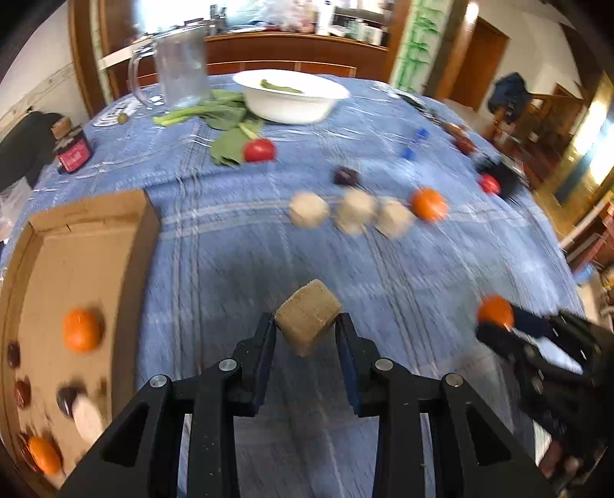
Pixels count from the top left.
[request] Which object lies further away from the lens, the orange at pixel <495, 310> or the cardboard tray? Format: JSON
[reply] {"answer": "cardboard tray"}
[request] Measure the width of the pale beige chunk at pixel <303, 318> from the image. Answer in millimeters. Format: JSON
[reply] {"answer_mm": 31}
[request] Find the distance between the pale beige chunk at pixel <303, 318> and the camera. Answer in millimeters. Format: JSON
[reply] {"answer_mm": 103}
